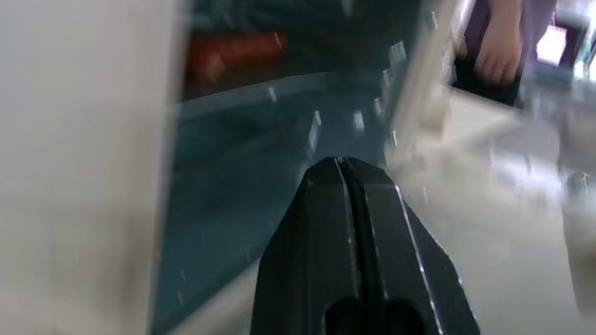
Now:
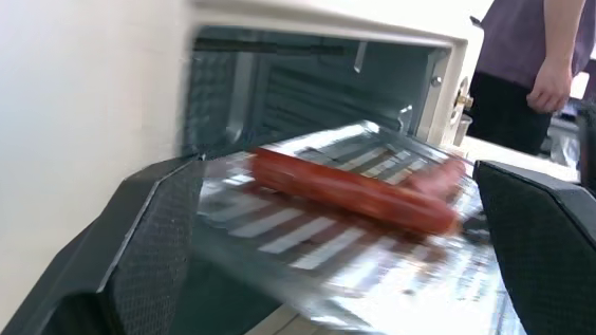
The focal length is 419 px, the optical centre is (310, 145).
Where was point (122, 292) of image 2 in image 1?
on the gripper
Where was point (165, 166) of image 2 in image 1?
on the gripper
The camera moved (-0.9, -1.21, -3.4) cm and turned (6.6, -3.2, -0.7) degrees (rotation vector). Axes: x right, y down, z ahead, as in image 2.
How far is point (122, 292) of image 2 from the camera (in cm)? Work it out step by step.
Match in image 1: it moves with the camera, so can't triangulate
Depth ≈ 6.0 cm
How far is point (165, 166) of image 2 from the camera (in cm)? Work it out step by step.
Match in image 1: it moves with the camera, so can't triangulate
Depth ≈ 8.8 cm
